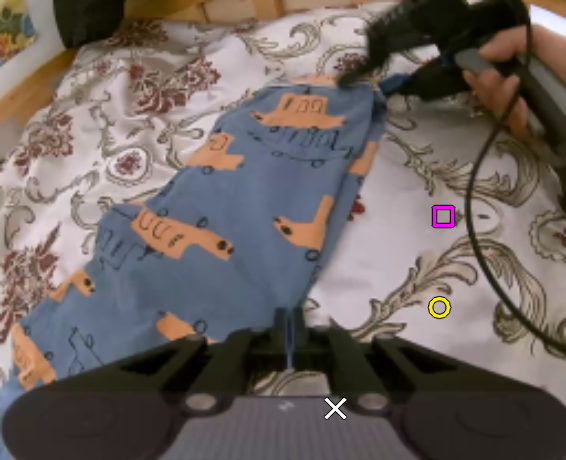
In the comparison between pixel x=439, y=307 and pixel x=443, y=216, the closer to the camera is pixel x=439, y=307.
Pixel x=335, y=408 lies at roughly 5 centimetres from the camera.
